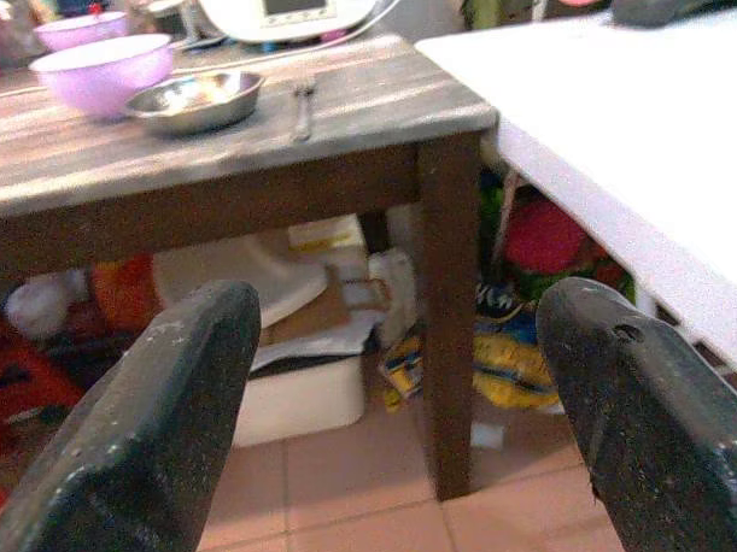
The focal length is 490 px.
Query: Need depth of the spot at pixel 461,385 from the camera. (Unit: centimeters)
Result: 65.9 centimeters
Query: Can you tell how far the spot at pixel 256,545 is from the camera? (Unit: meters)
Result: 0.821 meters
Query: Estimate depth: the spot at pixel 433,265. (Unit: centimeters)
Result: 51.8 centimeters
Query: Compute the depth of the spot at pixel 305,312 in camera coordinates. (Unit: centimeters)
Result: 87.8 centimeters
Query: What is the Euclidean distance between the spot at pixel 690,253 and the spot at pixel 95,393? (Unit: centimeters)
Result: 24.6 centimeters
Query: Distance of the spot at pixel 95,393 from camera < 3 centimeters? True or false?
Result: False
